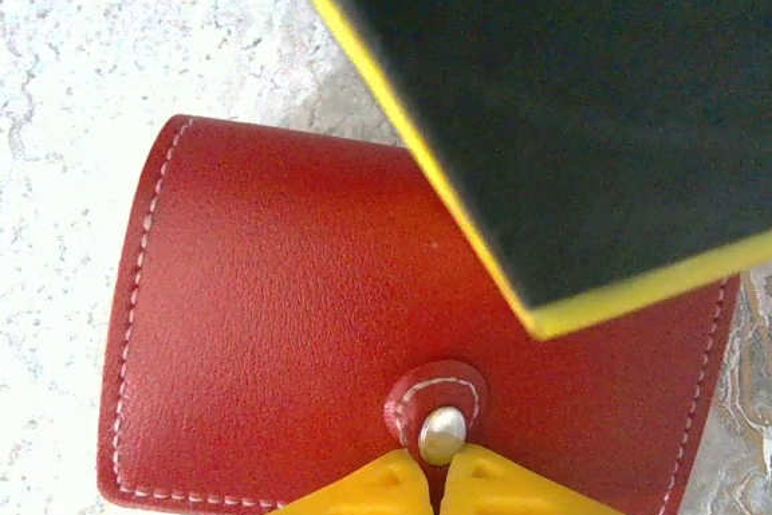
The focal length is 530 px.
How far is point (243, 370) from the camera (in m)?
0.088
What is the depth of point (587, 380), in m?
0.094
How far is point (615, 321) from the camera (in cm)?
9.2
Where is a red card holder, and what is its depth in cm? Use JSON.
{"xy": [299, 271], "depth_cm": 8.8}
